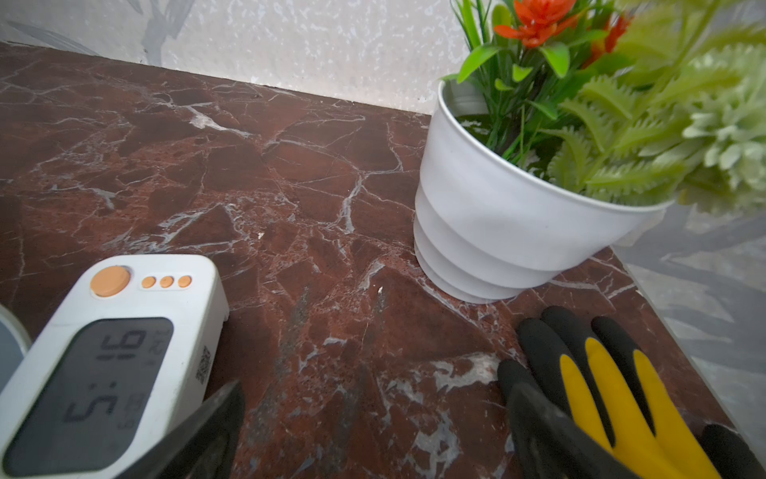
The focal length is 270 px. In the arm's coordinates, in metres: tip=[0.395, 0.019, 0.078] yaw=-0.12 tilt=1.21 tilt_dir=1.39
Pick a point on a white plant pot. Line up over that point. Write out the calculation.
White plant pot: at (497, 220)
Going straight down, the gripper lands at: (355, 433)
Gap right in the image ≈ 0.056 m
Gap up in the image ≈ 0.069 m
Image right, in the arm's axes = (cos(yaw), sin(yaw)) = (cos(-0.12), sin(-0.12)) = (0.993, -0.120)
Image up, in the arm's axes = (-sin(yaw), cos(yaw)) = (0.120, 0.993)
Move = gap right · image right + gap up · image up = 0.056 · (0.993, -0.120) + 0.069 · (0.120, 0.993) = (0.064, 0.062) m
Target = tip + move = (0.395, 0.019) + (0.064, 0.062) = (0.459, 0.081) m
Distance to move = √(0.064² + 0.062²) = 0.089 m
Lined up before moving (within 0.02 m)? 0.089 ≥ 0.02, so no
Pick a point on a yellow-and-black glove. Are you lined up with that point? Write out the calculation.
Yellow-and-black glove: at (613, 393)
Going straight down, the gripper lands at: (355, 433)
Gap right in the image ≈ 0.146 m
Gap up in the image ≈ 0.019 m
Image right, in the arm's axes = (cos(yaw), sin(yaw)) = (cos(-0.12), sin(-0.12)) = (0.993, -0.120)
Image up, in the arm's axes = (-sin(yaw), cos(yaw)) = (0.120, 0.993)
Move = gap right · image right + gap up · image up = 0.146 · (0.993, -0.120) + 0.019 · (0.120, 0.993) = (0.147, 0.001) m
Target = tip + move = (0.395, 0.019) + (0.147, 0.001) = (0.542, 0.020) m
Distance to move = √(0.147² + 0.001²) = 0.147 m
Lined up (within 0.02 m)? 0.147 ≥ 0.02, so no
